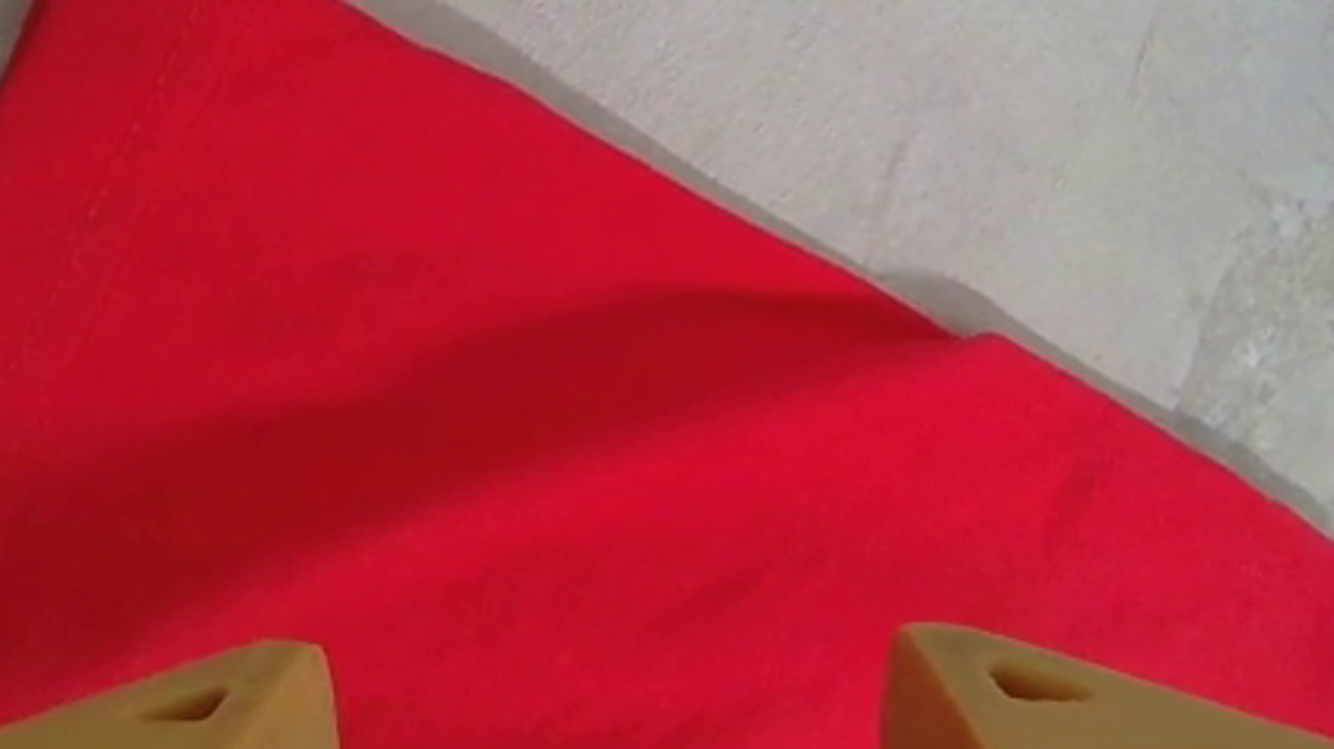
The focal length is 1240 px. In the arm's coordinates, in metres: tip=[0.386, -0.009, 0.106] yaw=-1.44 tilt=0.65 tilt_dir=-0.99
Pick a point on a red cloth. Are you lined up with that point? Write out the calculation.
Red cloth: at (287, 334)
Spot straight below the gripper: (235, 398)
Gap right in the image ≈ 0.007 m
Gap up in the image ≈ 0.007 m
Image right, in the arm's axes = (cos(yaw), sin(yaw)) = (cos(-1.44), sin(-1.44)) = (0.130, -0.991)
Image up, in the arm's axes = (-sin(yaw), cos(yaw)) = (0.991, 0.130)
Move = gap right × image right + gap up × image up = 0.007 × (0.130, -0.991) + 0.007 × (0.991, 0.130) = (0.008, -0.006) m
New position = tip + move = (0.386, -0.009) + (0.008, -0.006) = (0.394, -0.015) m
Distance to move = √(0.008² + (-0.006)²) = 0.010 m
Lined up (within 0.02 m)? 0.010 < 0.02, so yes
